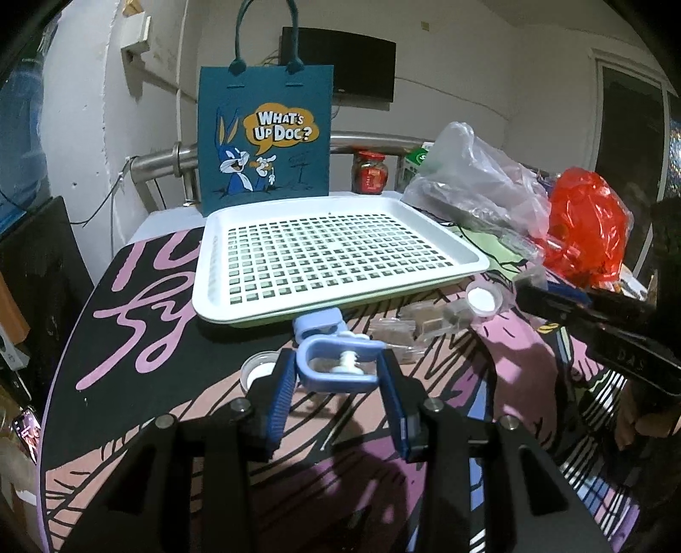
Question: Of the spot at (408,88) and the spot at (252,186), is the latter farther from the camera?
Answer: no

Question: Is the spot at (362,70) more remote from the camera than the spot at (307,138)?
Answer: yes

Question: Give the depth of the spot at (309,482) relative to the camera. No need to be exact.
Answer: 0.12 meters

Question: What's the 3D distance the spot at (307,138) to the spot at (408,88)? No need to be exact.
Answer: 1.60 meters

